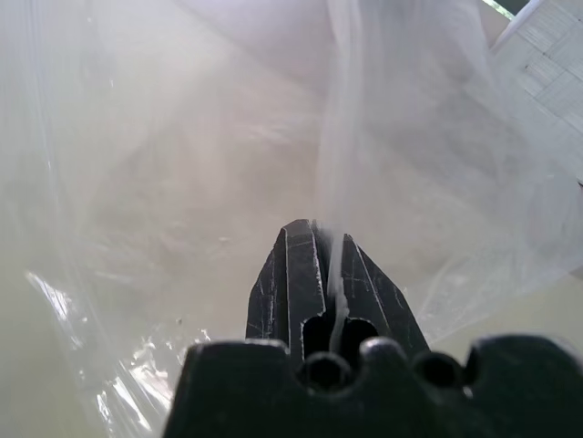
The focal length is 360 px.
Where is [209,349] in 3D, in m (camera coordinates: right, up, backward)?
(-0.013, -0.022, -0.059)

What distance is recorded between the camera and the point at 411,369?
0.191ft

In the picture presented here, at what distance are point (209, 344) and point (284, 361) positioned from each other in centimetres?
1.3

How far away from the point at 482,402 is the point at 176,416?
0.143 ft

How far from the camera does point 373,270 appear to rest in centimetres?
7.8

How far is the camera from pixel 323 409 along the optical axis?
2.03 inches

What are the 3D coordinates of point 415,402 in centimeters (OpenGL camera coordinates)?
(1.9, -2.7, -5.2)

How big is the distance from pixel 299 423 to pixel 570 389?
38mm

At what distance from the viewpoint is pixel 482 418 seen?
0.160 feet

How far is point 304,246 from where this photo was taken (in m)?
0.081

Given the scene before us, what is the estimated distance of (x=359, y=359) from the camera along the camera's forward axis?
0.063 meters

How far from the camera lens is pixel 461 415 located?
1.95 inches

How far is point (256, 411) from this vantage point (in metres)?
0.051

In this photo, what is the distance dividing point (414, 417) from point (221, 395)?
0.092 feet

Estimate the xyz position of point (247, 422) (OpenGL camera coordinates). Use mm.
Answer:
(-5, -28, -50)

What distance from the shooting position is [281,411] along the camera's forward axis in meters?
0.051
